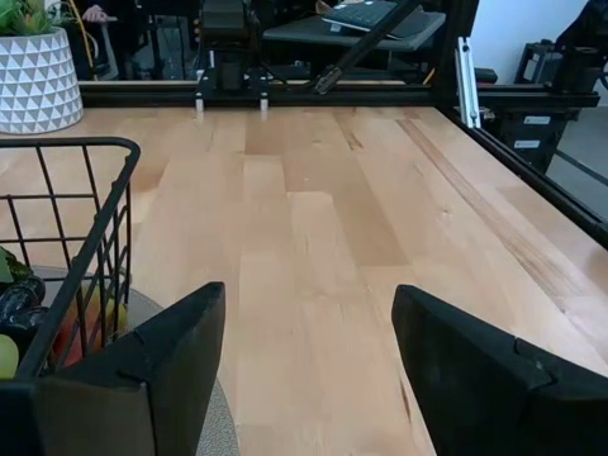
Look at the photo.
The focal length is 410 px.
**What's the camera depth reading for the spot at pixel column 139, row 164 in mm? Digits only.**
495

**does the spot at pixel column 228, row 160 sit closer to the lens than the spot at pixel column 203, row 196 does
(yes/no)**
No.

**Need depth of the spot at pixel column 226, row 371 from the camera. [mm] Digits only.**
247

**Distance of the spot at pixel column 194, row 312 from camera < 30 mm? (yes/no)**
No.

**What is the depth value of the spot at pixel column 531, row 260 in mm? Digits only.**
363

